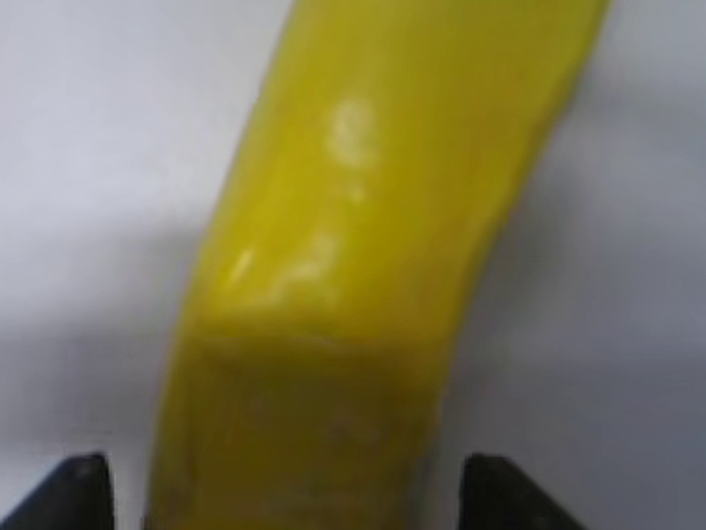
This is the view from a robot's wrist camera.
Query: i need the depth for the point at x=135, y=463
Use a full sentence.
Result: Seen from the camera, the point at x=135, y=463 lies at a depth of 14.7cm.
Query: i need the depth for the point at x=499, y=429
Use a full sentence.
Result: Seen from the camera, the point at x=499, y=429 lies at a depth of 14.4cm.
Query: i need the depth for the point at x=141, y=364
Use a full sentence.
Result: Seen from the camera, the point at x=141, y=364 lies at a depth of 14.6cm.
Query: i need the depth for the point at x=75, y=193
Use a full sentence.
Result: Seen from the camera, the point at x=75, y=193 lies at a depth of 14.2cm.
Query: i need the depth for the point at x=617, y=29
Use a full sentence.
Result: Seen from the camera, the point at x=617, y=29 lies at a depth of 13.7cm.
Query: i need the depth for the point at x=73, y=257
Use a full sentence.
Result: Seen from the camera, the point at x=73, y=257 lies at a depth of 14.4cm.
